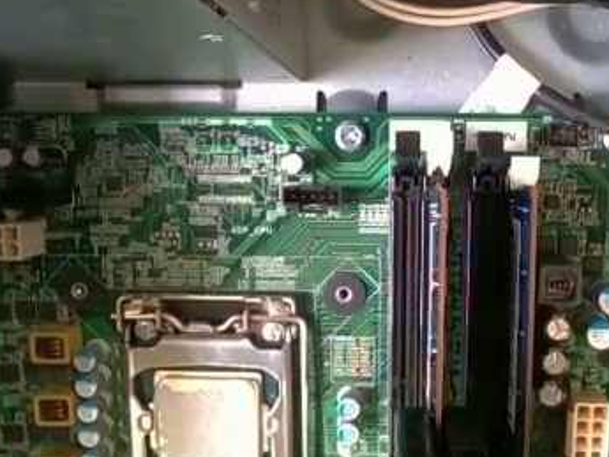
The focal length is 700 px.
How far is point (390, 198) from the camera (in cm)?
17.9
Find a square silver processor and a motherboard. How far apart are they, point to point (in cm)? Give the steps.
Square silver processor: at (205, 408), depth ≈ 19.6 cm
Motherboard: at (94, 323), depth ≈ 19.8 cm
Gap across the image ≈ 4.0 cm
Depth gap = 19.8 - 19.6 = 0.2 cm
Total distance = sqrt(gap across the image^2 + depth gap^2) = sqrt(4.0^2 + 0.2^2) = 4.0 cm
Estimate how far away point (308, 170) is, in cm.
19.0
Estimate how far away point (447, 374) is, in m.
0.176
